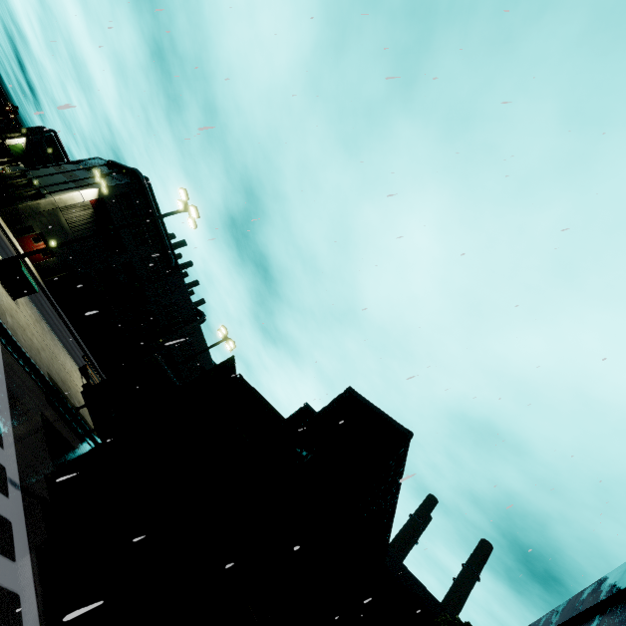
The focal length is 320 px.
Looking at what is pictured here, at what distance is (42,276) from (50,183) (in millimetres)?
12557

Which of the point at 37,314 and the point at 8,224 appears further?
the point at 8,224

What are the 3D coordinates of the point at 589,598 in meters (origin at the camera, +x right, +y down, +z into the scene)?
(8.94, 9.22, 10.16)

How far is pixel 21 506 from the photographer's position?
256 inches

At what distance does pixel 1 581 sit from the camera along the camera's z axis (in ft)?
15.8

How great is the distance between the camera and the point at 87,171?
45.7 m

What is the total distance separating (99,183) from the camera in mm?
39267

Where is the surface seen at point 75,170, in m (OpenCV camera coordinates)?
(-34.51, -20.64, 46.86)

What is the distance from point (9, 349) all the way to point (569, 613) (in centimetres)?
2172

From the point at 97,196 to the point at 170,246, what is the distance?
10222 mm

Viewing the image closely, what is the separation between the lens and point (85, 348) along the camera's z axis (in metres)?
40.1

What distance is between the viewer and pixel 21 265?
15510 millimetres

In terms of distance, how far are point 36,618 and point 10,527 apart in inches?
62.9

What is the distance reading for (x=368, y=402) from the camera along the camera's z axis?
1032 cm

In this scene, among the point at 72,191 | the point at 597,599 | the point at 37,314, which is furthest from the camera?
the point at 72,191

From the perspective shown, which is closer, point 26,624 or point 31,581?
point 26,624

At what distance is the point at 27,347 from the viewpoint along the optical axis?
13.0 metres

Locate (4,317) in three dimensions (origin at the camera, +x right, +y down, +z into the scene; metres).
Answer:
(-11.65, 0.18, 12.18)

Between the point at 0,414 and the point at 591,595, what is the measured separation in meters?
18.1

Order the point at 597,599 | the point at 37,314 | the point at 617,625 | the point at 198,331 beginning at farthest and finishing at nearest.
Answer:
the point at 198,331, the point at 37,314, the point at 597,599, the point at 617,625

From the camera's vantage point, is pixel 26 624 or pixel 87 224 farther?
pixel 87 224

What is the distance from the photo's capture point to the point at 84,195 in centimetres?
3588

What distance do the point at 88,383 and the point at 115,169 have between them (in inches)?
1737
